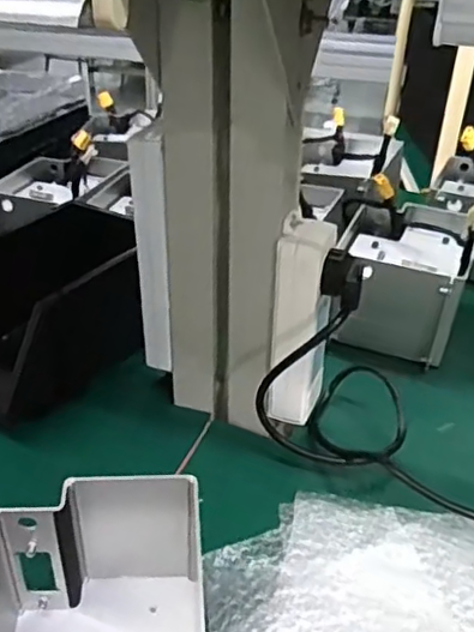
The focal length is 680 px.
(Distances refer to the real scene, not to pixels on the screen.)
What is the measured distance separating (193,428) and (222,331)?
0.337ft

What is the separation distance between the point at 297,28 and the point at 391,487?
36.4 centimetres

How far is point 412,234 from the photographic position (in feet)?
2.548

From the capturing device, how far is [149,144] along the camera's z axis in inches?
20.26

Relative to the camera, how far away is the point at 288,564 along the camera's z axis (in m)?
0.478

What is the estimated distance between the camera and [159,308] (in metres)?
0.593

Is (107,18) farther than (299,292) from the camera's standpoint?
No

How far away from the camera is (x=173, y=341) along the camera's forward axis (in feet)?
1.989

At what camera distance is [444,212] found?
806mm

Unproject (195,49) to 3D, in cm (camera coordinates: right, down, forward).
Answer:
(-3.0, -18.0, 47.8)

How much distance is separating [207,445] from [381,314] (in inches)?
9.39

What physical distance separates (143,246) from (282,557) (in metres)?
0.269

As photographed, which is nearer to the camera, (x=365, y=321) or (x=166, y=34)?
(x=166, y=34)

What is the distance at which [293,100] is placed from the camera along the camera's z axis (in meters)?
0.474

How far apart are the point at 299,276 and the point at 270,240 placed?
34 millimetres

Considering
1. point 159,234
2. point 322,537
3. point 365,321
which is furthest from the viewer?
point 365,321

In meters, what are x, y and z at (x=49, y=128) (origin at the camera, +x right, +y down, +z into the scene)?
(-0.288, -0.285, 1.050)

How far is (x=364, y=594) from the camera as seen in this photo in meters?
0.449

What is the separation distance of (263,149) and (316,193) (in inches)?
12.94

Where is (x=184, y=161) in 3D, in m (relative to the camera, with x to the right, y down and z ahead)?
(-0.041, -0.115, 0.521)

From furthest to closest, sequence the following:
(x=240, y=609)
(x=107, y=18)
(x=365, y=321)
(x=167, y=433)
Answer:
(x=365, y=321)
(x=167, y=433)
(x=240, y=609)
(x=107, y=18)

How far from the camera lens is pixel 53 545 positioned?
416 mm

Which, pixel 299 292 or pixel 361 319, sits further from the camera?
pixel 361 319
